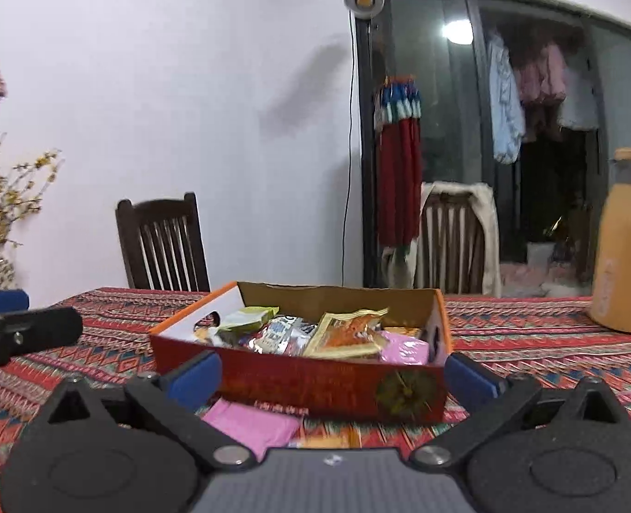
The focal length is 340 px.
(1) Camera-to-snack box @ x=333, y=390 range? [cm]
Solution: 30 cm
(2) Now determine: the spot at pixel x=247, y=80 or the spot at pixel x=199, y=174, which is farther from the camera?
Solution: The spot at pixel x=247, y=80
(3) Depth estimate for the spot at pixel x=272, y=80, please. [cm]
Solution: 184 cm
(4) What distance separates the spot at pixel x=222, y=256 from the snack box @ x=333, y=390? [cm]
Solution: 132 cm
